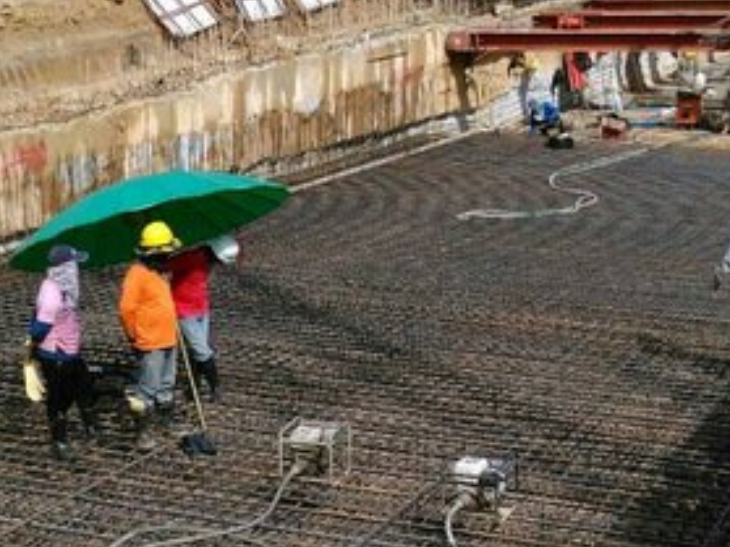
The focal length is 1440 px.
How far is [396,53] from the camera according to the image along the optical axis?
2070 centimetres

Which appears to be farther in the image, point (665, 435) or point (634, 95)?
point (634, 95)

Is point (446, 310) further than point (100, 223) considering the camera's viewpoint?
Yes

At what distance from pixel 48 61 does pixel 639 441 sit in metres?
11.9

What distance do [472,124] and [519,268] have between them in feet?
31.5

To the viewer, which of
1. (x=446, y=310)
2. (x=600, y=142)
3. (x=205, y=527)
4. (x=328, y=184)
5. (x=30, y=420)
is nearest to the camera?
(x=205, y=527)

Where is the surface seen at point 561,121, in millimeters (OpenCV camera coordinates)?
(2998, -2323, 21966)

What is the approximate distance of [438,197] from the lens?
17.1m

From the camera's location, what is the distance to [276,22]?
74.9 feet

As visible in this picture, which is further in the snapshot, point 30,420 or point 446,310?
point 446,310

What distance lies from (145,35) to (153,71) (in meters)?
1.00

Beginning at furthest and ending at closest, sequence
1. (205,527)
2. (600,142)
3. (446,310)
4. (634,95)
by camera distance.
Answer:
(634,95)
(600,142)
(446,310)
(205,527)

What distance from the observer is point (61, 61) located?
749 inches

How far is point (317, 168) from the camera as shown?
18891 millimetres

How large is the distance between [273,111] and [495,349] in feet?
25.5

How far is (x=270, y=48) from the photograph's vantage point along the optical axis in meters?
22.0

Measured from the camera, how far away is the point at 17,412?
387 inches

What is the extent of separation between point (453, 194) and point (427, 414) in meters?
7.85

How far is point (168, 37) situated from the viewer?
2113 cm

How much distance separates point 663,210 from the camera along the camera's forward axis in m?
16.3

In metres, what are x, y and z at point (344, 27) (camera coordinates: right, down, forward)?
(-0.35, -4.10, 23.89)

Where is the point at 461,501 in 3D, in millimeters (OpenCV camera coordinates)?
(531, 1245, 7992)

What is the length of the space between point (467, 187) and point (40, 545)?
35.3ft
